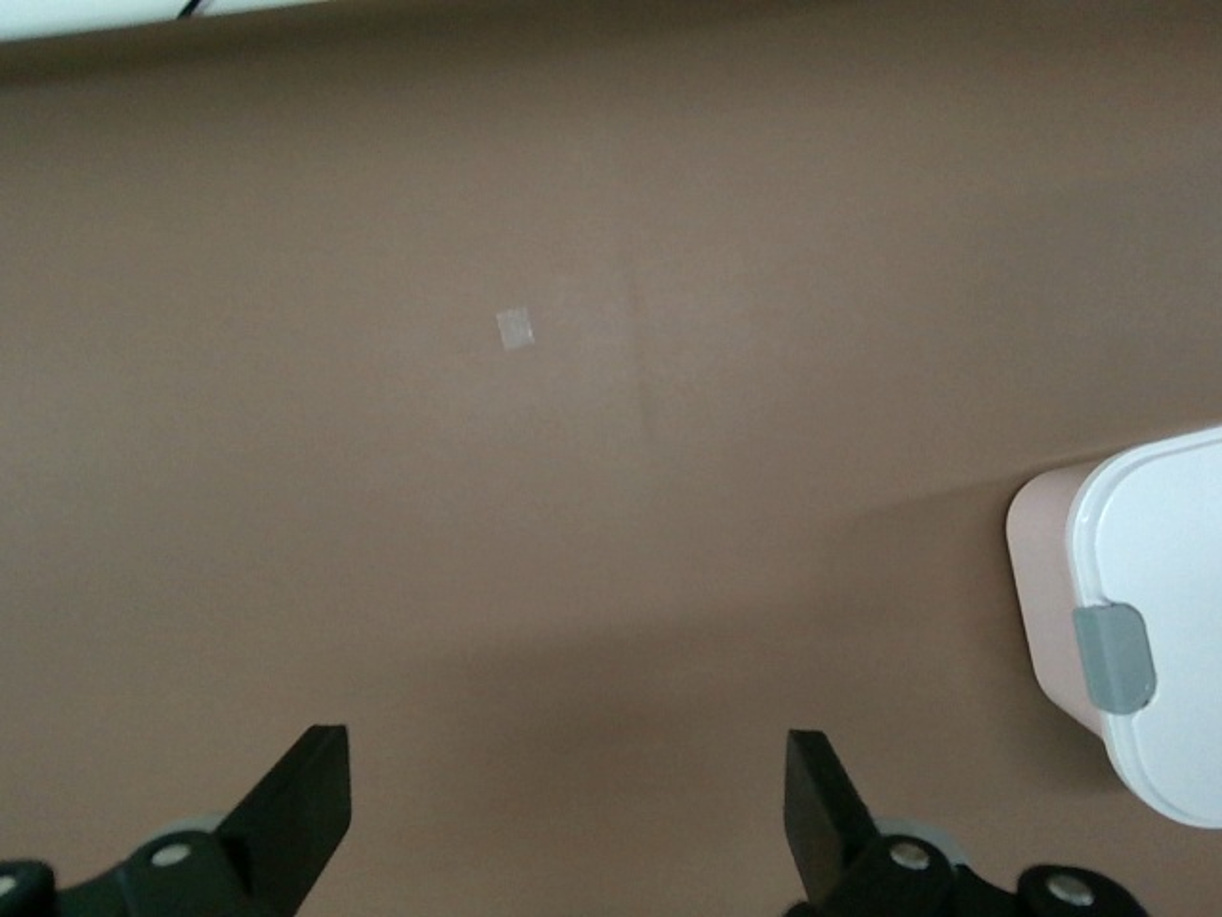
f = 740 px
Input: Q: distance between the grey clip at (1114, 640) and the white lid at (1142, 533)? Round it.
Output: 0.07 metres.
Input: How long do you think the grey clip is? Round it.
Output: 0.07 metres.
